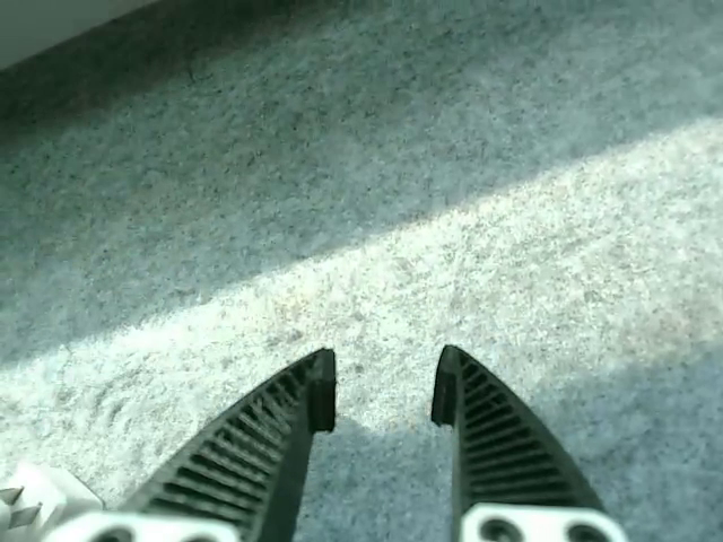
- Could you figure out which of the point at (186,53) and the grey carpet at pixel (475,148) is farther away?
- The point at (186,53).
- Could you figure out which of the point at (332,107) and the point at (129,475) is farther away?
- The point at (332,107).
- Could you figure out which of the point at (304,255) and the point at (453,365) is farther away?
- The point at (304,255).
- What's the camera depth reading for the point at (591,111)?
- 8.3 inches.
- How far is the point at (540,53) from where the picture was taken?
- 9.3 inches.
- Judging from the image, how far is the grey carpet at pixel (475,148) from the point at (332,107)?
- 3.2 inches.
